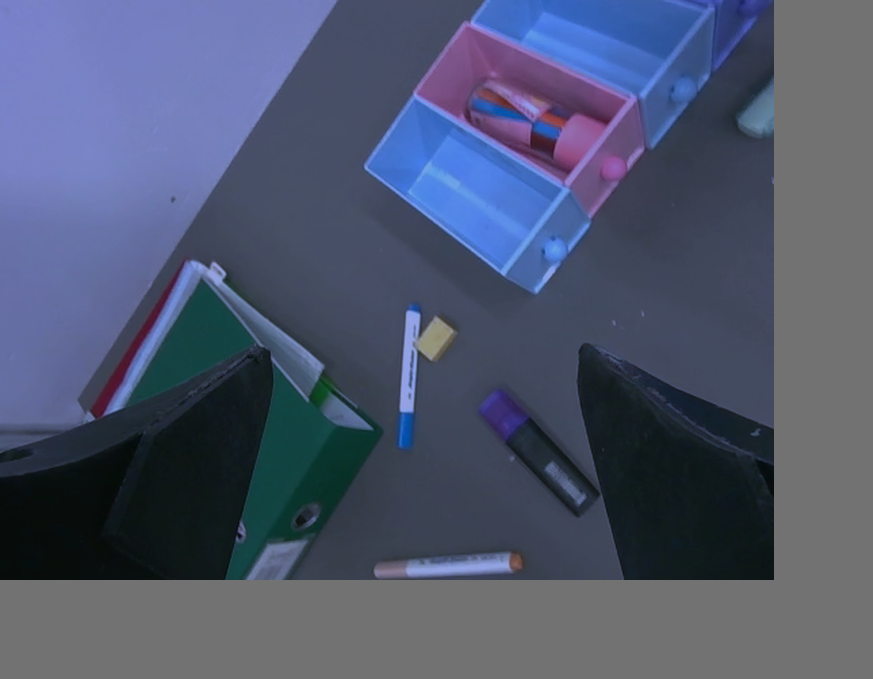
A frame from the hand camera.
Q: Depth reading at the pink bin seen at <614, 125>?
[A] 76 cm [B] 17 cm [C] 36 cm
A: [C] 36 cm
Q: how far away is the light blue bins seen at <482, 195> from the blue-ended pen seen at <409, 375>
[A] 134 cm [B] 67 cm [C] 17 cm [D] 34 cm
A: [C] 17 cm
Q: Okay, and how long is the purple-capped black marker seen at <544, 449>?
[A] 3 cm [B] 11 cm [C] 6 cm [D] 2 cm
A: [B] 11 cm
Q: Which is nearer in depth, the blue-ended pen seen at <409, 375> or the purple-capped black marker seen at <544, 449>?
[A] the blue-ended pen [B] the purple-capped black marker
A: [B] the purple-capped black marker
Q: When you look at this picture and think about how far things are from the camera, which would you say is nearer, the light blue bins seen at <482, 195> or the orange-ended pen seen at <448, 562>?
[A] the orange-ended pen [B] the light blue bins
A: [A] the orange-ended pen
